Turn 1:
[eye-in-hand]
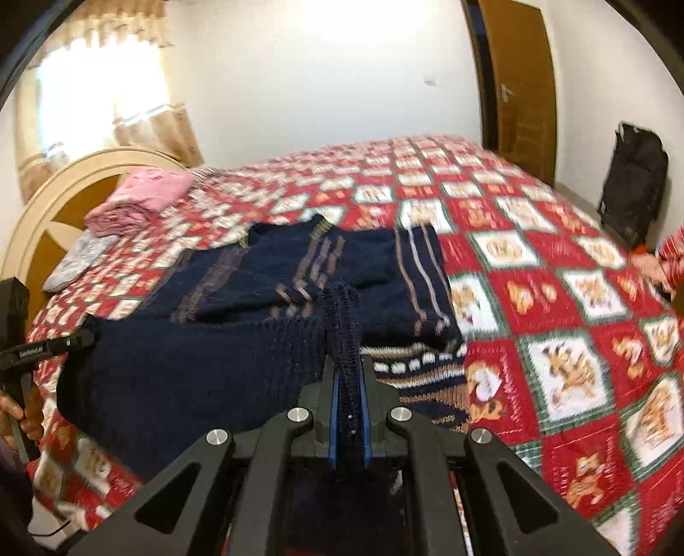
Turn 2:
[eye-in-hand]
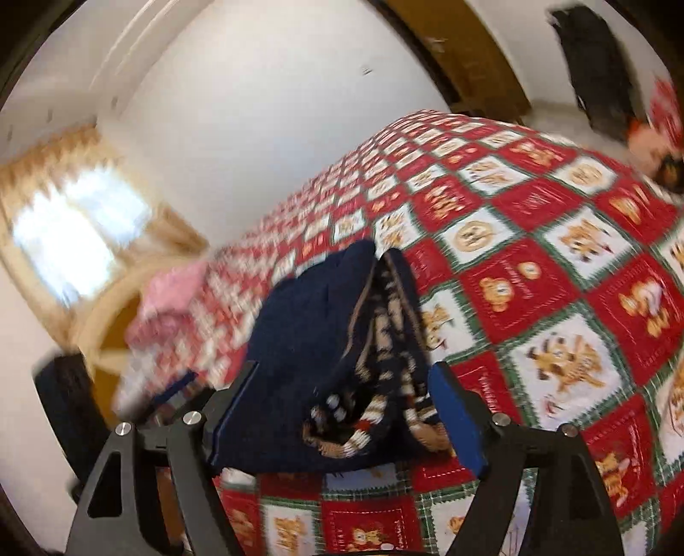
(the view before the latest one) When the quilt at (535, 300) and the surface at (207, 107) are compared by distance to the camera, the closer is the quilt at (535, 300).
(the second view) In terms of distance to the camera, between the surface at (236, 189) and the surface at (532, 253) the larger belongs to the surface at (236, 189).
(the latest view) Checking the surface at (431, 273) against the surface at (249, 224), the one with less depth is the surface at (431, 273).
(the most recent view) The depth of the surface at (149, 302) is 119cm.
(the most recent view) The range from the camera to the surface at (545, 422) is 12cm.
